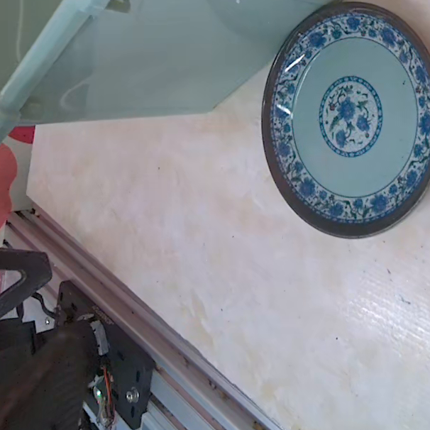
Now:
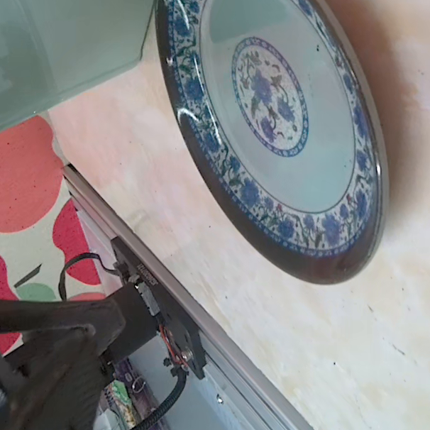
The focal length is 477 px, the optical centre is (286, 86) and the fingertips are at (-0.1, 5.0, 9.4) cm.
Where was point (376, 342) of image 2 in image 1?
[386, 301]
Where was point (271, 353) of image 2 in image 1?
[259, 357]
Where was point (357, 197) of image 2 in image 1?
[408, 175]
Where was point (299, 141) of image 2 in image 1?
[367, 144]
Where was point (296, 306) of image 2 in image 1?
[311, 292]
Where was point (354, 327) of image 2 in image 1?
[368, 294]
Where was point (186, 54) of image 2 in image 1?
[285, 85]
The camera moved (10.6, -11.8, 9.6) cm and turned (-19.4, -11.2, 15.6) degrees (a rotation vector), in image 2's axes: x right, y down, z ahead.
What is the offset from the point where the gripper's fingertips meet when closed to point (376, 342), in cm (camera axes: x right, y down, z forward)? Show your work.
Same point in image 1: (386, 301)
Lens distortion: small
Without the rotation = (386, 301) rotated by (19.4, 11.2, -15.6) degrees = (509, 90)
Disparity in y = 90 - 342 = -252 px
Pixels from centre = 90 - 86 = 4 px
Depth = (focal length * move down - pixels from centre * move ahead) / disparity = (477 * (-11.8) - 4 * 9.6) / (-252) = (-5628.6 - 38.4) / (-252) = -5667 / (-252) = 22.5 cm
Right of the camera ≈ 4.2 cm
Down from the camera ≈ 11.3 cm
From the fingertips = (right, down, depth) - fingertips = (4.2, 11.3, 22.5) - (-0.1, 5.0, 9.4) = (4.3, 6.3, 13.1) cm
Would closing now pinch that exact spot? no
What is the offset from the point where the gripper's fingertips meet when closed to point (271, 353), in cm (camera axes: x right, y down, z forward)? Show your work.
Same point in image 1: (259, 357)
Lens distortion: small
Without the rotation = (259, 357) rotated by (19.4, 11.2, -15.6) degrees = (396, 162)
Disparity in y = 162 - 353 = -191 px
Pixels from centre = 162 - 86 = 76 px
Depth = (focal length * move down - pixels from centre * move ahead) / disparity = (477 * (-11.8) - 76 * 9.6) / (-191) = (-5628.6 - 729.6) / (-191) = -6358.2 / (-191) = 33.3 cm
Right of the camera ≈ -1.1 cm
Down from the camera ≈ 17.4 cm
From the fingertips = (right, down, depth) - fingertips = (-1.1, 17.4, 33.3) - (-0.1, 5.0, 9.4) = (-1.0, 12.4, 23.9) cm
Would closing now pinch that exact spot? no
